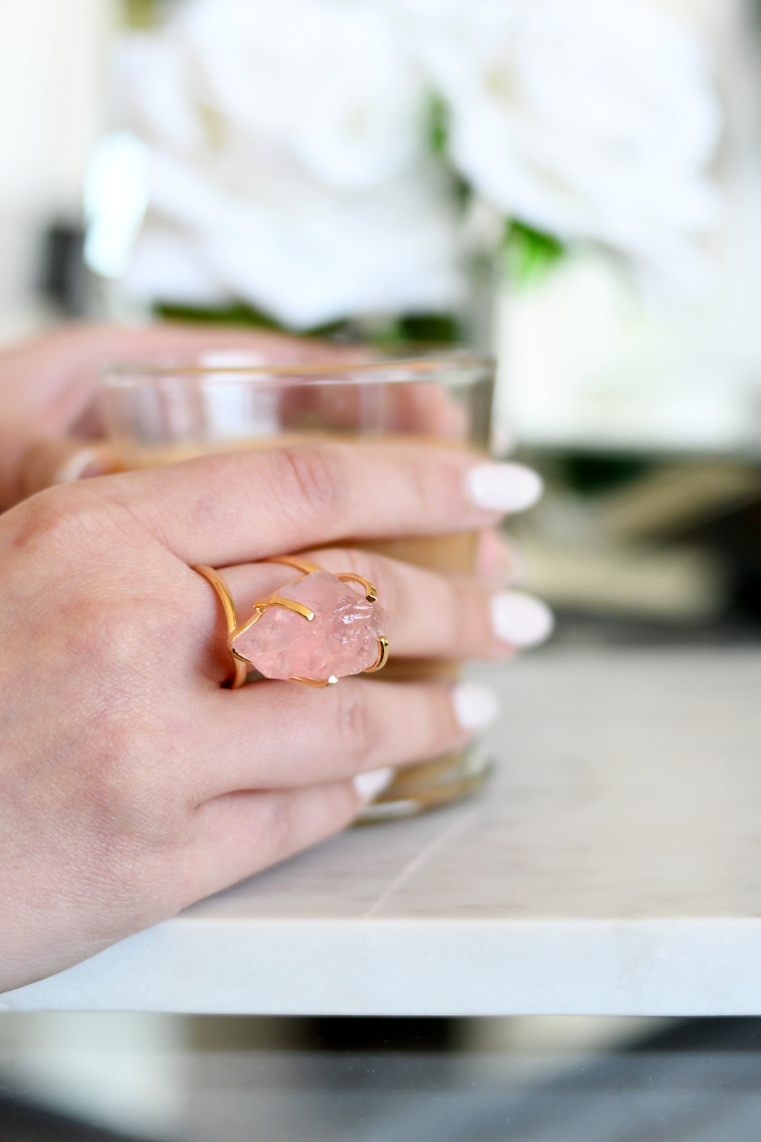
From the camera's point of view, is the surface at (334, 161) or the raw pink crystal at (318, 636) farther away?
The surface at (334, 161), I'd say.
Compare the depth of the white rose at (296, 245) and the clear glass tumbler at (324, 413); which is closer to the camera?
The clear glass tumbler sits closer.
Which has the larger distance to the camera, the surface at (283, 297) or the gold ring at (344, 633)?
The surface at (283, 297) is farther.
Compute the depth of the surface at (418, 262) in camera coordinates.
It's 0.466 m away.
